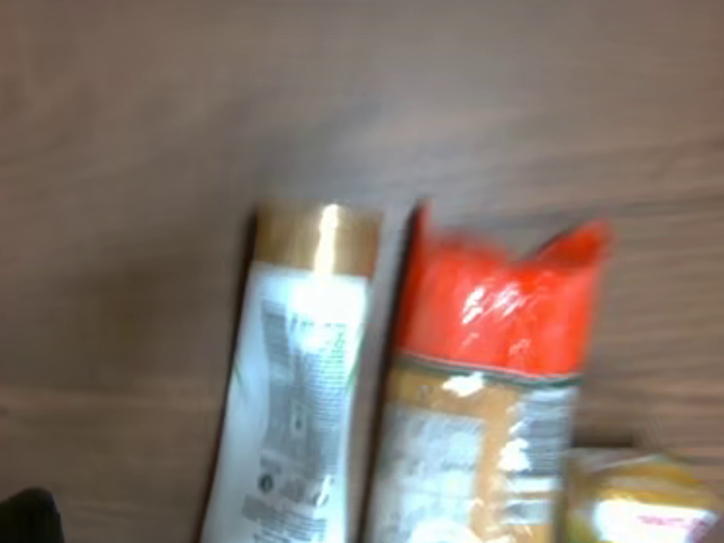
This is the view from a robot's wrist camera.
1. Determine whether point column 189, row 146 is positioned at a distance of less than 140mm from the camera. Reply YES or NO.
NO
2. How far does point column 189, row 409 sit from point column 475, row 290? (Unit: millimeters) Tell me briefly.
Estimated: 128mm.
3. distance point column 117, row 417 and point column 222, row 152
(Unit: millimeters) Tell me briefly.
~117mm
